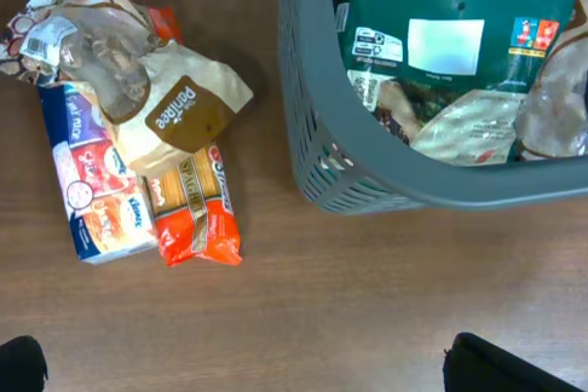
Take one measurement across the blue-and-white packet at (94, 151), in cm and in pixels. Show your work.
Real span ≈ 16.8 cm
Endpoints: (80, 91), (119, 256)
Span in pixels = √((119 − 80)² + (256 − 91)²) = 170 px
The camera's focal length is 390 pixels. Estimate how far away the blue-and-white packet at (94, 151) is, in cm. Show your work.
Depth = focal length × real span ÷ span in pixels = 390 × 16.8 ÷ 170 = 38.5 cm
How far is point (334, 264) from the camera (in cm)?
43.2
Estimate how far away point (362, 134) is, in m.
0.16
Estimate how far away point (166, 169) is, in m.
0.39
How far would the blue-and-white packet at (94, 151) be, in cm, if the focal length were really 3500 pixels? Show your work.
Depth = focal length × real span ÷ span in pixels = 3500 × 16.8 ÷ 170 = 345.9 cm
